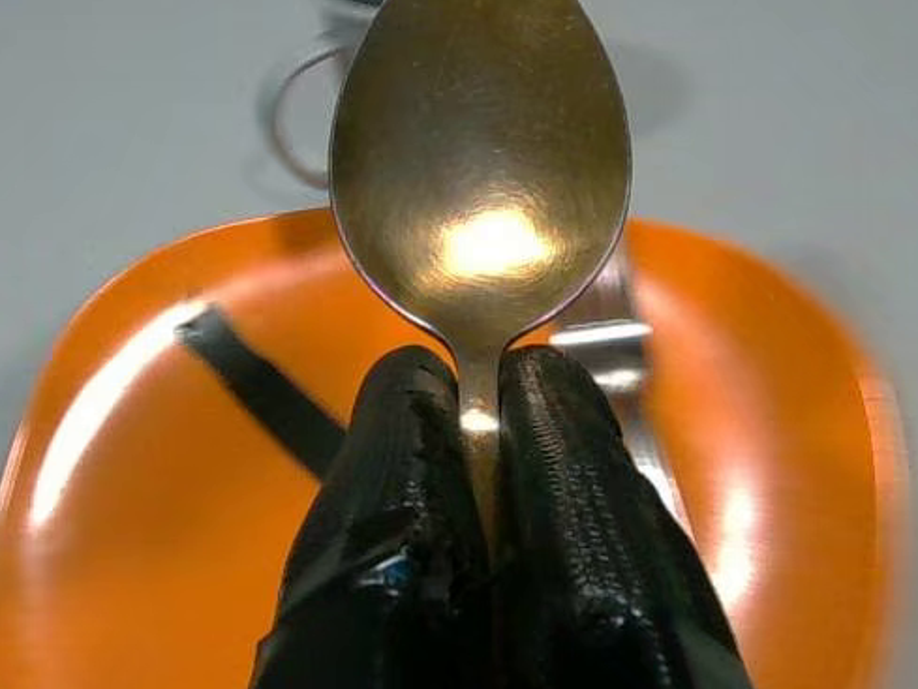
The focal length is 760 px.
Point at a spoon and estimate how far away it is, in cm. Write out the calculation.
Location: (481, 141)
Edge pixels: (331, 179), (590, 280)
Span in pixels = √((590 - 331)² + (280 - 179)²) = 278 px
Actual span ≈ 4.2 cm
Distance from the camera = focal length × actual span / span in pixels = 760 × 4.2 / 278 = 11.5 cm
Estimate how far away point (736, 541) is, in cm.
17.1
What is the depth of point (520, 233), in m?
0.11
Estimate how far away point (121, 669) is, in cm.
17.6
